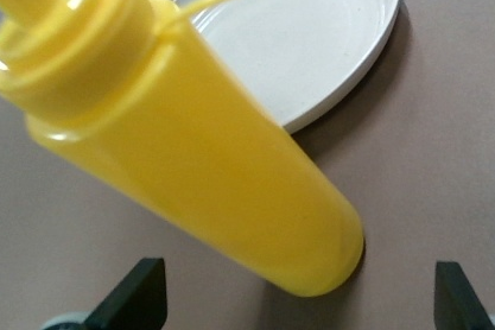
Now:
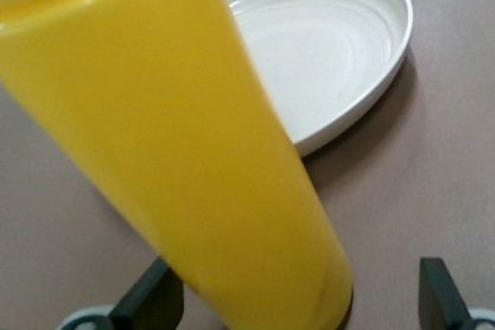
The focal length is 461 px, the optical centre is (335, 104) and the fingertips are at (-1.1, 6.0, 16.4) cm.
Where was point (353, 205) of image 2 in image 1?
[367, 152]
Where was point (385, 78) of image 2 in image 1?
[382, 36]
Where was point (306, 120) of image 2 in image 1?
[318, 82]
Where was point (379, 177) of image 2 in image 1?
[387, 124]
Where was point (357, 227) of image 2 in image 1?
[371, 172]
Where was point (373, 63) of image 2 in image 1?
[371, 21]
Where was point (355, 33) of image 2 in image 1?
out of view
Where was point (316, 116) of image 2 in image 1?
[326, 78]
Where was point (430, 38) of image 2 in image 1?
out of view
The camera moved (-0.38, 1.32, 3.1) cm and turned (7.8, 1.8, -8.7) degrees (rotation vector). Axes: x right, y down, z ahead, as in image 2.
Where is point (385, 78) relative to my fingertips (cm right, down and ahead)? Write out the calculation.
Same point in image 1: (382, 36)
Lens distortion: small
Corrected for the turn = (382, 36) rotated by (-7.8, -1.8, 8.7) degrees = (372, 106)
Parallax in y = 106 - 78 = 28 px
Pixels from centre = 106 - 104 = 2 px
Depth = (focal length * move down - pixels from centre * move ahead) / parallax = (461 * 1.32 - 2 * 3.1) / 28 = (608.52 - 6.2) / 28 = 602.32 / 28 = 21.5 cm
Right of the camera = (x - centre x) * depth / focal length = (385 - 335) * 21.5 / 461 = 2.3 cm
Down from the camera = (y - centre y) * depth / focal length = (78 - 104) * 21.5 / 461 = -1.2 cm
From the fingertips = (right, down, depth) - fingertips = (2.3, -1.2, 21.5) - (-1.1, 6.0, 16.4) = (3.4, -7.2, 5.1) cm
Between the fingers? no
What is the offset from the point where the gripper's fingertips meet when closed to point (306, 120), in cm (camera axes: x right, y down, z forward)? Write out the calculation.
Same point in image 1: (318, 82)
Lens distortion: small
Corrected for the turn = (318, 82) rotated by (-7.8, -1.8, 8.7) degrees = (302, 141)
Parallax in y = 141 - 120 = 21 px
Pixels from centre = 141 - 104 = 37 px
Depth = (focal length * move down - pixels from centre * move ahead) / parallax = (461 * 1.32 - 37 * 3.1) / 21 = (608.52 - 114.7) / 21 = 493.82 / 21 = 23.5 cm
Right of the camera = (x - centre x) * depth / focal length = (306 - 335) * 23.5 / 461 = -1.5 cm
Down from the camera = (y - centre y) * depth / focal length = (120 - 104) * 23.5 / 461 = 0.8 cm
From the fingertips = (right, down, depth) - fingertips = (-1.5, 0.8, 23.5) - (-1.1, 6.0, 16.4) = (-0.4, -5.2, 7.1) cm
Between the fingers? no
